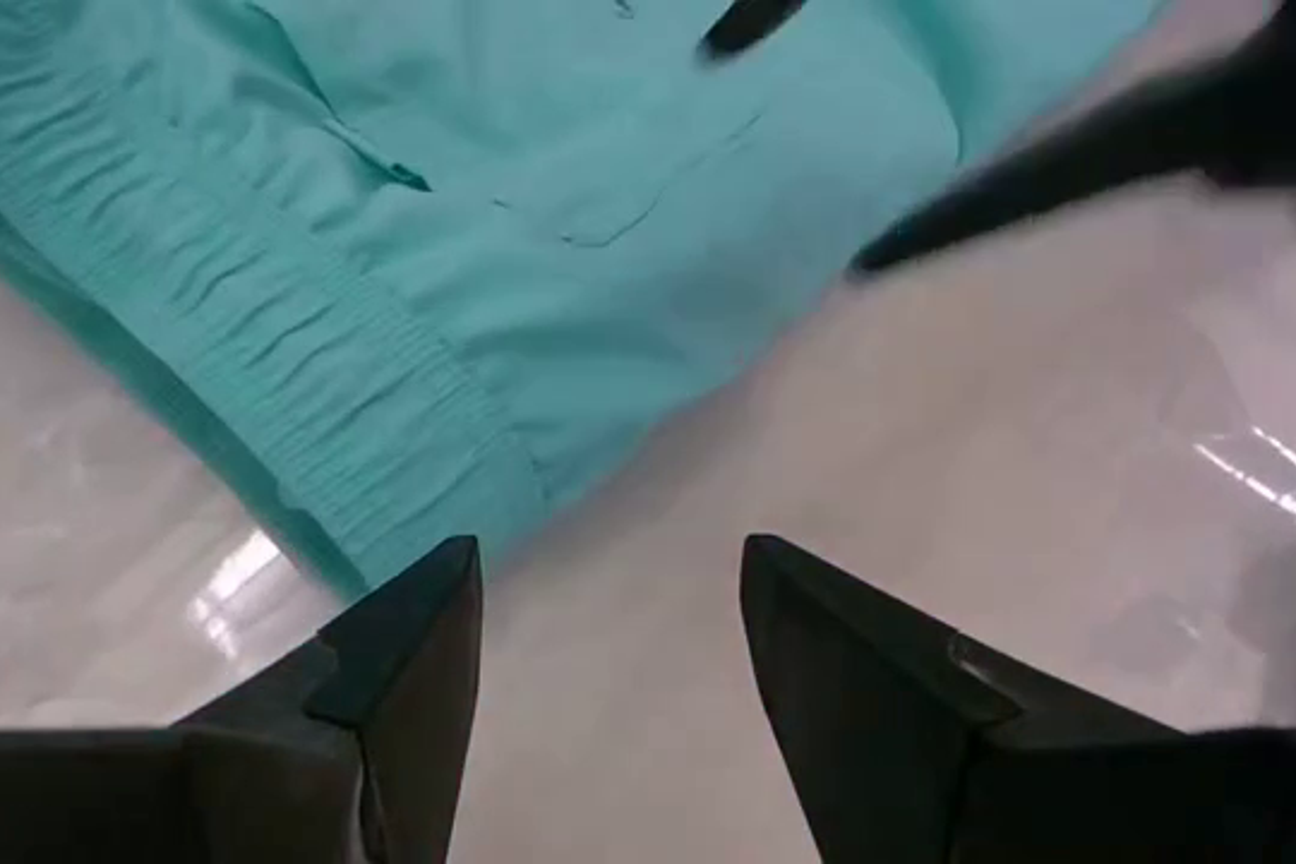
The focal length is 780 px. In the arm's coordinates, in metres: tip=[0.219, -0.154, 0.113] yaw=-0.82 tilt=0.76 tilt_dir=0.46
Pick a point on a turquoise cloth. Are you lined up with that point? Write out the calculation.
Turquoise cloth: pixel (423, 229)
Going straight down, the gripper lands at: (463, 661)
Offset right in the picture ≈ -0.023 m
Offset up in the picture ≈ 0.098 m
Picture right, in the arm's axes = (cos(yaw), sin(yaw)) = (cos(-0.82), sin(-0.82)) = (0.682, -0.731)
Picture up, in the arm's axes = (-sin(yaw), cos(yaw)) = (0.731, 0.682)
Move = offset right * picture right + offset up * picture up = -0.023 * (0.682, -0.731) + 0.098 * (0.731, 0.682) = (0.056, 0.084) m
Goal = tip + move = (0.219, -0.154) + (0.056, 0.084) = (0.275, -0.070) m
Length of the move = sqrt(0.056^2 + 0.084^2) = 0.101 m
Lined up (within 0.02 m)? 0.101 >= 0.02, so no
